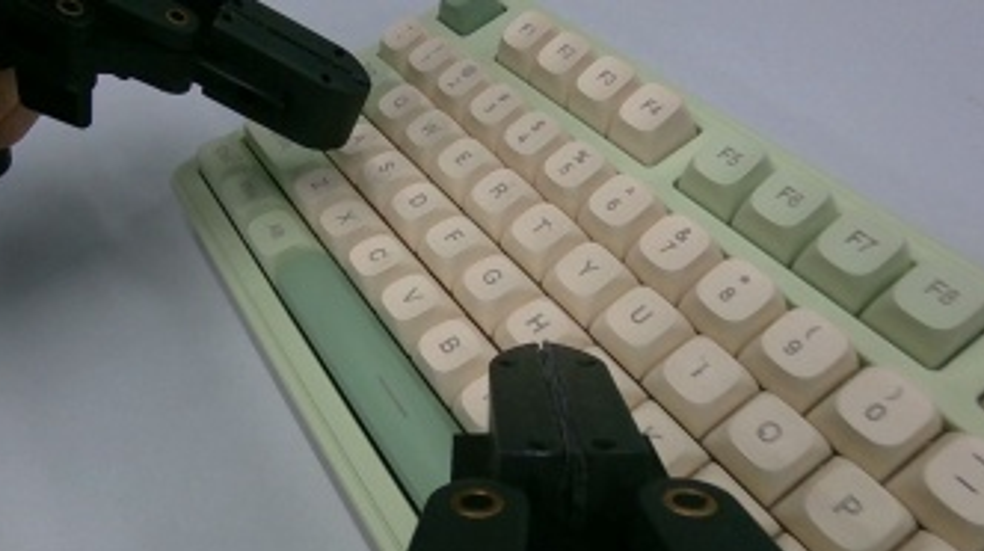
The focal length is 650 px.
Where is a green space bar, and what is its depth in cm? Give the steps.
Pixel: (410, 425)
Endpoints: (339, 389), (398, 350)
Span in the image = √((398 − 339)² + (389 − 350)²) = 71 px
Real span ≈ 1.7 cm
Distance from the camera = focal length × real span ÷ span in the image = 650 × 1.7 ÷ 71 = 15.6 cm
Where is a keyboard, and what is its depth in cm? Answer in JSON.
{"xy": [543, 202], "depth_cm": 17.3}
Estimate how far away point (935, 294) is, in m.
0.13
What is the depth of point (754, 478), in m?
0.13
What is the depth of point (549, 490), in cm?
7.2
